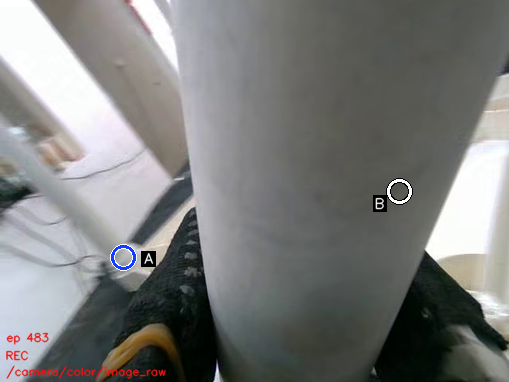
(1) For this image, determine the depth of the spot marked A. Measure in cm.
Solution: ~45.1 cm
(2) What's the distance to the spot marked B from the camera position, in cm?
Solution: ~4.9 cm
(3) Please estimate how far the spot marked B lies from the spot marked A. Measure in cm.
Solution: ~46.2 cm
